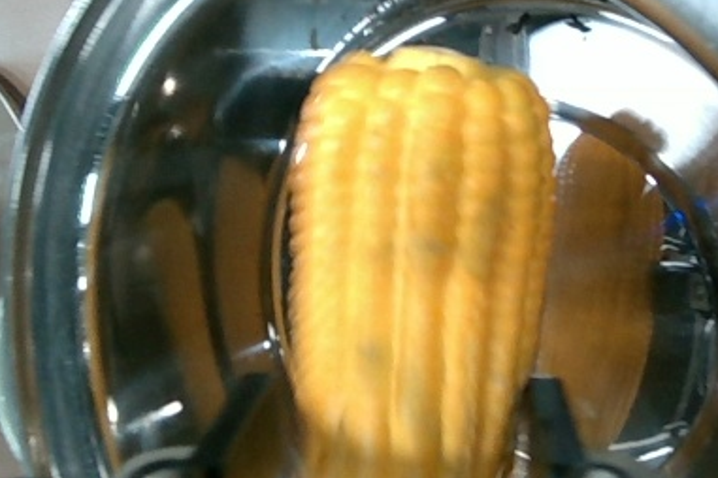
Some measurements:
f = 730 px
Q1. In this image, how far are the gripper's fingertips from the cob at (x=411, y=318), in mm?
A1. 34

